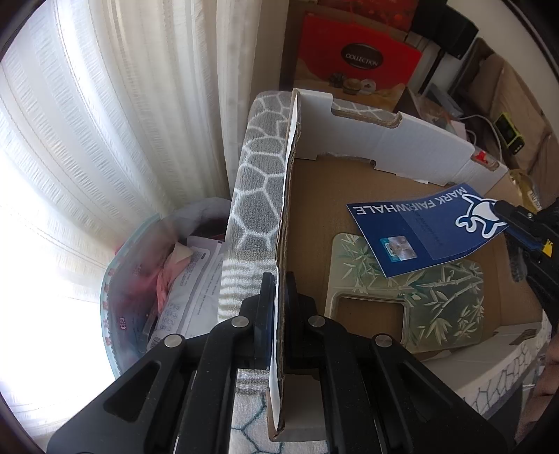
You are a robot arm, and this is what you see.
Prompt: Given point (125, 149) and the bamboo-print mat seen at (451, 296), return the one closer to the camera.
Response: The bamboo-print mat seen at (451, 296).

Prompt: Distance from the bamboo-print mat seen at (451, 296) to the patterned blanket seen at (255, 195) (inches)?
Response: Around 6.8 inches, point to point.

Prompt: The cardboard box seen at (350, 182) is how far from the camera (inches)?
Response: Somewhere near 6.5 inches.

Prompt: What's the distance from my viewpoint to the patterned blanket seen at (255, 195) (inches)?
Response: It's about 6.2 inches away.

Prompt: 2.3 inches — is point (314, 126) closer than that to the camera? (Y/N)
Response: N

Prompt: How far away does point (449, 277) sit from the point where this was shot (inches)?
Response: 5.0 inches.

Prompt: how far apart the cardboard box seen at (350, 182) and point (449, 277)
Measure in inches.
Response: Roughly 4.5 inches in a straight line.

